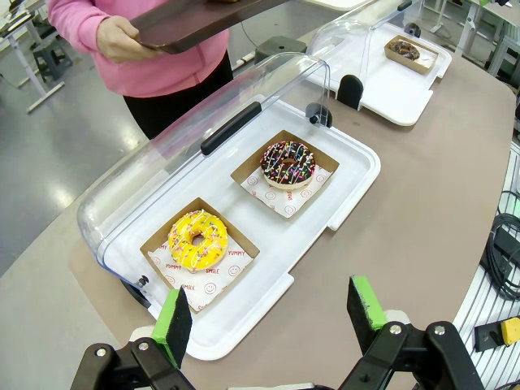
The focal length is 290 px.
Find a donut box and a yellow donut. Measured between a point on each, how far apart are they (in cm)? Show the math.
Donut box: at (425, 62), depth ≈ 69.3 cm
Yellow donut: at (205, 255), depth ≈ 42.1 cm
Offset across the image ≈ 73.3 cm
Depth offset = 69.3 − 42.1 = 27.2 cm
Distance = √(offset across the image² + depth offset²) = √(73.3² + 27.2²) = 78.2 cm
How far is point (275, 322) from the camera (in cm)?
40.0
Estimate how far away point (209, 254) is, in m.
0.420
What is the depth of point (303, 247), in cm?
44.2
